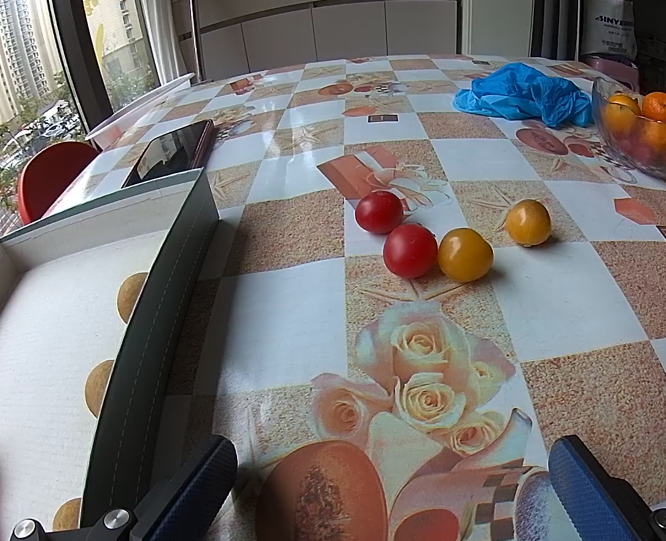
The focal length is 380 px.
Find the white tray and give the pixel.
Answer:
(39, 340)

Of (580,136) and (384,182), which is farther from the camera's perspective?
(580,136)

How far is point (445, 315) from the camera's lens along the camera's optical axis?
0.481ft

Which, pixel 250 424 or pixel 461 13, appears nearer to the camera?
pixel 250 424

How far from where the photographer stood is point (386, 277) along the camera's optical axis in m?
0.167

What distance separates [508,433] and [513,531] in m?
0.034

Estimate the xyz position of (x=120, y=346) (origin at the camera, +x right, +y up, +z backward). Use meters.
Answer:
(-0.073, -0.022, -0.113)

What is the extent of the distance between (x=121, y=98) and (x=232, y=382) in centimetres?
154.8

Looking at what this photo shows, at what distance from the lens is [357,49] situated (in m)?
1.387

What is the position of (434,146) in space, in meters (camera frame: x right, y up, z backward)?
(0.071, 0.093, -0.262)

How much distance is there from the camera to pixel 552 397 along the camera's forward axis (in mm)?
111

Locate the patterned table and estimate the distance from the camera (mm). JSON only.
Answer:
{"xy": [290, 333], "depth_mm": 152}

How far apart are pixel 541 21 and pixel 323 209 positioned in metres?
1.548

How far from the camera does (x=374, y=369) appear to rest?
13.3 cm

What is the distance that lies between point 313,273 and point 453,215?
82 millimetres

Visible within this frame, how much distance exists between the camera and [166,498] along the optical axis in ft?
0.234

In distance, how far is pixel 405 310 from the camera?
0.151 metres

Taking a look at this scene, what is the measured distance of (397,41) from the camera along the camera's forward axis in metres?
1.351

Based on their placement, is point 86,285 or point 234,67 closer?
point 86,285
